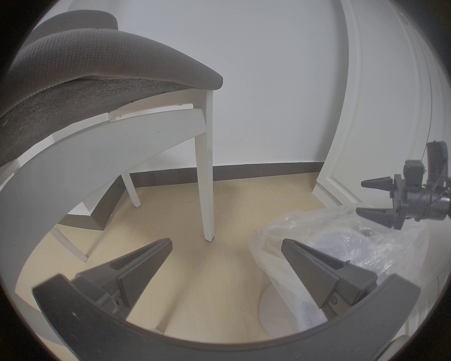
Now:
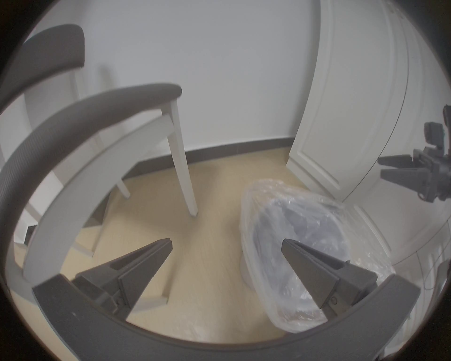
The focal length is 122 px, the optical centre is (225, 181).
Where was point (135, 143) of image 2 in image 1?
[151, 126]
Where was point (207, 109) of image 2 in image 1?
[235, 124]
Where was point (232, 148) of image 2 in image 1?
[256, 169]
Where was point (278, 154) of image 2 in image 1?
[304, 180]
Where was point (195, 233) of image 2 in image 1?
[208, 262]
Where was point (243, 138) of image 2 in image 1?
[269, 159]
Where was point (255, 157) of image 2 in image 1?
[279, 181]
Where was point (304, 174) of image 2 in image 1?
[333, 202]
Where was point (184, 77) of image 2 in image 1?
hidden
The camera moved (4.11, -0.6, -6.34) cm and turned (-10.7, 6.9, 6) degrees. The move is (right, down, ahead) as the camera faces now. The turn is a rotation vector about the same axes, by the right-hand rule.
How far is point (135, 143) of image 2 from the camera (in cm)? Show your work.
Match in image 1: (151, 126)
Lens distortion: too large to triangulate
Depth ≈ 13.8 cm
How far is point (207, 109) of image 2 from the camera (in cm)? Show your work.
Match in image 1: (235, 124)
Lens distortion: too large to triangulate
Depth ≈ 53.8 cm
